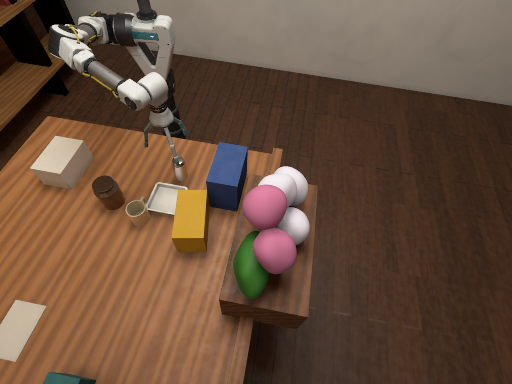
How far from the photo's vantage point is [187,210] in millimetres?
1164

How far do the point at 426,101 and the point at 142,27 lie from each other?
3.214 meters

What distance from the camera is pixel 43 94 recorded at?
307.8cm

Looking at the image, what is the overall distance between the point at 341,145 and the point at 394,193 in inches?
26.60

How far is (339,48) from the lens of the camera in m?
3.202

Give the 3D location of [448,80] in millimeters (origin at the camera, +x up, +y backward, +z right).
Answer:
(1246, -3278, 2152)

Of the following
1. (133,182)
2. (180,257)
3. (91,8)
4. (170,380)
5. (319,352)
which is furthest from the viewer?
(91,8)

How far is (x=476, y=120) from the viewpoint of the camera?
3.210 metres

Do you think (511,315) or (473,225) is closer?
(511,315)

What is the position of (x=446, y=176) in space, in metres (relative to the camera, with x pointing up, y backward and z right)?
(0.145, -2.743, 1.781)

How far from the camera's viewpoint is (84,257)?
46.42 inches

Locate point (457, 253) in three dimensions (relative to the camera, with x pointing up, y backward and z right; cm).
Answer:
(-48.4, -230.8, 158.6)

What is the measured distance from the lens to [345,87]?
134.45 inches

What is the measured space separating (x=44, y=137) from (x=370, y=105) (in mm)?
3014

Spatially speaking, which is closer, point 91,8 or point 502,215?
point 502,215

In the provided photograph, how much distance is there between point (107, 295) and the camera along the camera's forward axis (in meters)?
1.103

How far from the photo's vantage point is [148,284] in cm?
113.3

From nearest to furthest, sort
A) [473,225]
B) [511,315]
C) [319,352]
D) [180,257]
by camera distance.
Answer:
1. [180,257]
2. [319,352]
3. [511,315]
4. [473,225]

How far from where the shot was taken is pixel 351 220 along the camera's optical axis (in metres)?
2.425

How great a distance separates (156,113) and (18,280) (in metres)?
0.830

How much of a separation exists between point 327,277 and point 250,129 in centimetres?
159.9

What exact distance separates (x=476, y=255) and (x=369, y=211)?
861mm

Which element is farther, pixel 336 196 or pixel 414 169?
pixel 414 169
